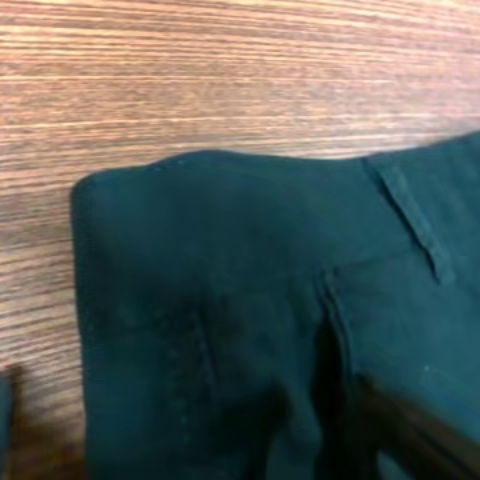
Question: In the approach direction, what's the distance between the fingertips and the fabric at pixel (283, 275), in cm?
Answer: 4.0 cm.

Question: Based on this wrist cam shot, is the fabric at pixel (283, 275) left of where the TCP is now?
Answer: No.

